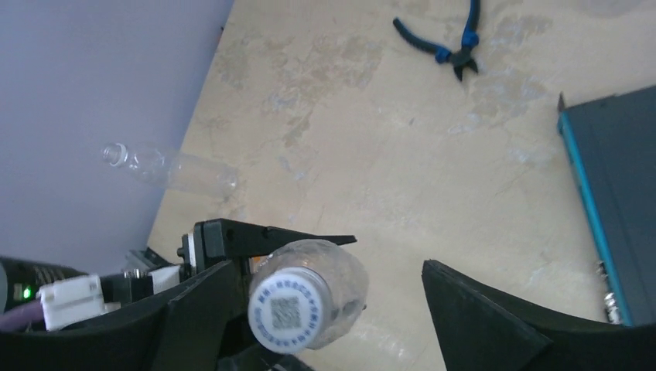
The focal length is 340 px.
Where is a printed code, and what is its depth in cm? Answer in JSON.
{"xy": [285, 311], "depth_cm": 12.3}
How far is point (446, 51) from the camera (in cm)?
43.0
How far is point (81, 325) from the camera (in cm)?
7.5
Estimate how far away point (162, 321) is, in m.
0.082
